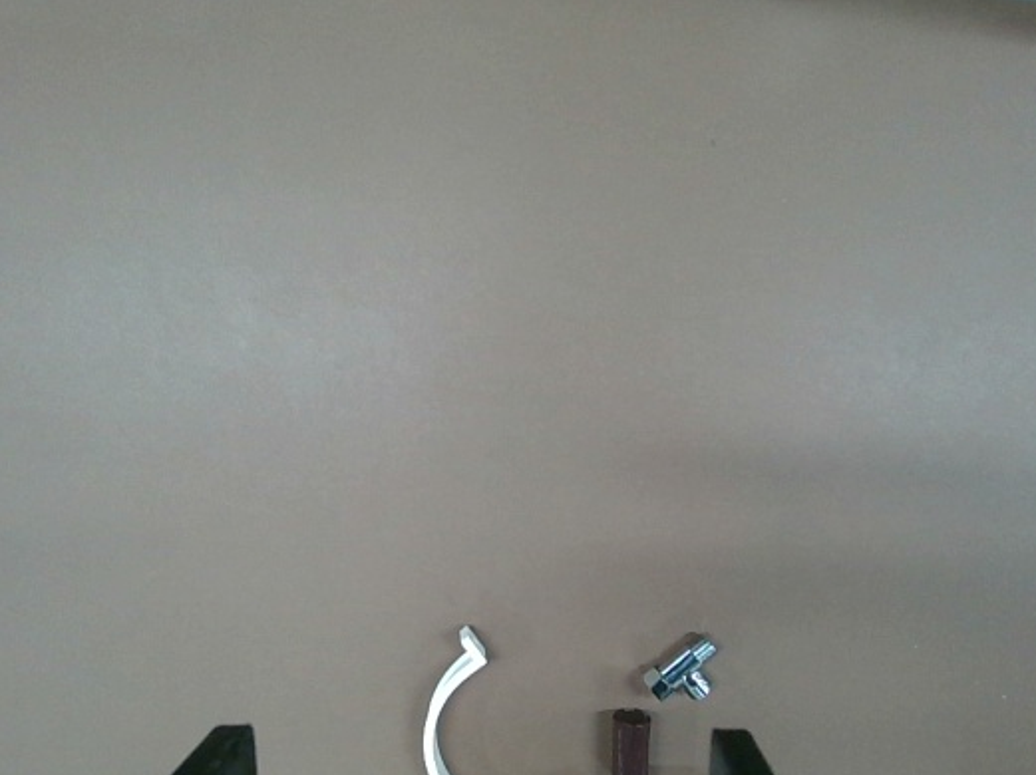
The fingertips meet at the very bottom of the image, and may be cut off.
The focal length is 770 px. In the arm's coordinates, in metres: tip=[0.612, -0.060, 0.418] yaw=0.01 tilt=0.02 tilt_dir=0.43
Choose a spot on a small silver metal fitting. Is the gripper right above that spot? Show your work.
Small silver metal fitting: pixel (677, 672)
Going straight down, the gripper lands at: (506, 520)
Error right in the image ≈ 0.128 m
Error up in the image ≈ -0.117 m
Image right, in the arm's axes = (cos(yaw), sin(yaw)) = (cos(0.01), sin(0.01)) = (1.000, 0.010)
Image up, in the arm's axes = (-sin(yaw), cos(yaw)) = (-0.010, 1.000)
Move = error right × image right + error up × image up = 0.128 × (1.000, 0.010) + (-0.117) × (-0.010, 1.000) = (0.129, -0.116) m
Goal = tip + move = (0.612, -0.060) + (0.129, -0.116) = (0.741, -0.176) m
Length of the move = √(0.129² + (-0.116)²) = 0.173 m
Lined up (within 0.02 m)? 0.173 ≥ 0.02, so no
